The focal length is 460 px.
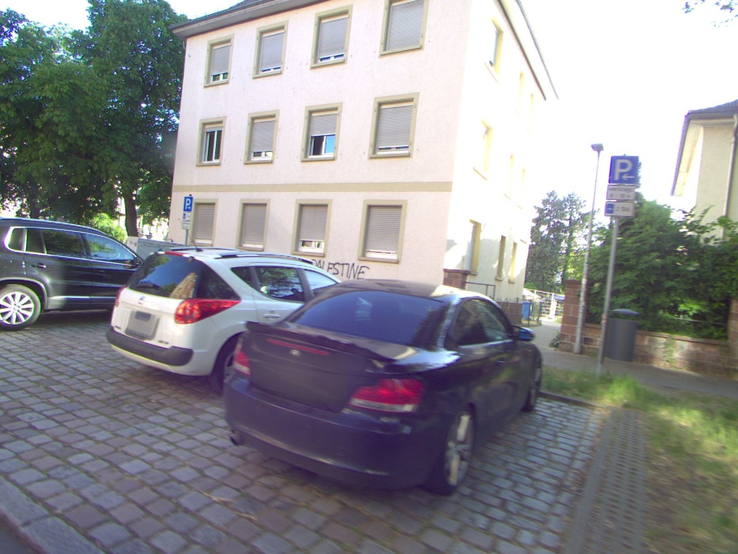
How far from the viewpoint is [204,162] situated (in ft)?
60.3

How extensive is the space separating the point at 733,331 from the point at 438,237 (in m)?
6.86

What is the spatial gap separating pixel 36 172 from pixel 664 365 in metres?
20.6

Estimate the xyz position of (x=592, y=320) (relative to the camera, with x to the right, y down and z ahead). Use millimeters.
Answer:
(5248, 986, 10586)

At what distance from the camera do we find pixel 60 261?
24.6ft

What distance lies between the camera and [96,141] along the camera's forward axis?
1813 centimetres

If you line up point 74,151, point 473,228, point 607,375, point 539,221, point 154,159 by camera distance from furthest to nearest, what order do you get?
point 539,221
point 154,159
point 74,151
point 473,228
point 607,375

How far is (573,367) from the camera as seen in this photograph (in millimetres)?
8743

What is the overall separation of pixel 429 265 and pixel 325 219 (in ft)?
13.4

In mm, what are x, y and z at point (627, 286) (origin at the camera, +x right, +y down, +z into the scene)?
(5466, 182, 9525)

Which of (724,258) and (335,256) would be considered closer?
(724,258)

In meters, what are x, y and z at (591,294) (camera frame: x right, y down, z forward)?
(5.18, 0.39, 10.47)

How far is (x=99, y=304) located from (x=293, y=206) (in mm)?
8236

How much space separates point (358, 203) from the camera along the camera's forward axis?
1418 cm

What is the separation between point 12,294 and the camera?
6.85 metres

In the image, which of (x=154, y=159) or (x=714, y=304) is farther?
(x=154, y=159)

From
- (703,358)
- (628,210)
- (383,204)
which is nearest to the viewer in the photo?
(628,210)

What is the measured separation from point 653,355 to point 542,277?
50262mm

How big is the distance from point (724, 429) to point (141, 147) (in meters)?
21.1

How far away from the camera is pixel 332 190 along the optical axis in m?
14.7

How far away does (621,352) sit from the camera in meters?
6.64

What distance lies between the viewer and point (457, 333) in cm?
343
